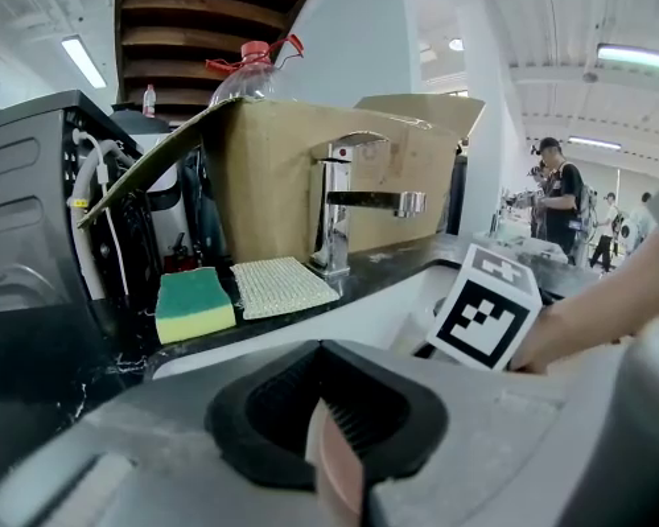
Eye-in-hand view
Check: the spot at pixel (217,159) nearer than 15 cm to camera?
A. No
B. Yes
A. No
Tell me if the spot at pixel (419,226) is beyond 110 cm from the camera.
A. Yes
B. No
B. No
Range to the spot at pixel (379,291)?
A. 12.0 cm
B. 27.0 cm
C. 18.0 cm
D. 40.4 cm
B. 27.0 cm
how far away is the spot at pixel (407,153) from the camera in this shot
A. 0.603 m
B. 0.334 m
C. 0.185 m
B. 0.334 m
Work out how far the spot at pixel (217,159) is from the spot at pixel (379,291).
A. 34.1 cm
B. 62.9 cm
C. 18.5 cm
A. 34.1 cm
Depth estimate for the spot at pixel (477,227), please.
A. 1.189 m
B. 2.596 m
A. 1.189 m
